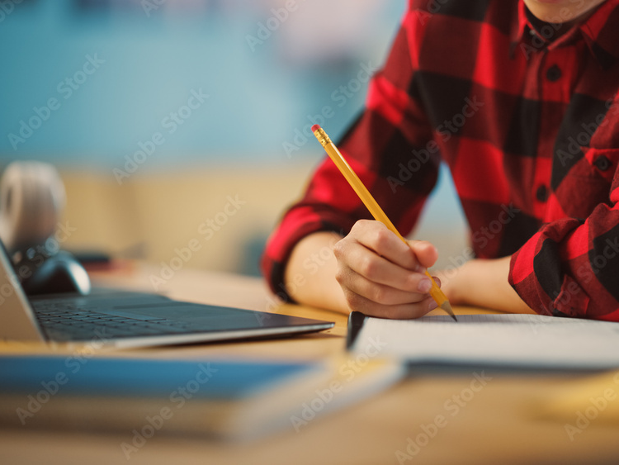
Depth of the notebook near x=528, y=342 from the viewer, in centimetres? A rough figure will do.
44 centimetres
Let me know the depth of the yellow pencil near x=373, y=206. (Unit: centimetres) A rough figure will do.
56 centimetres
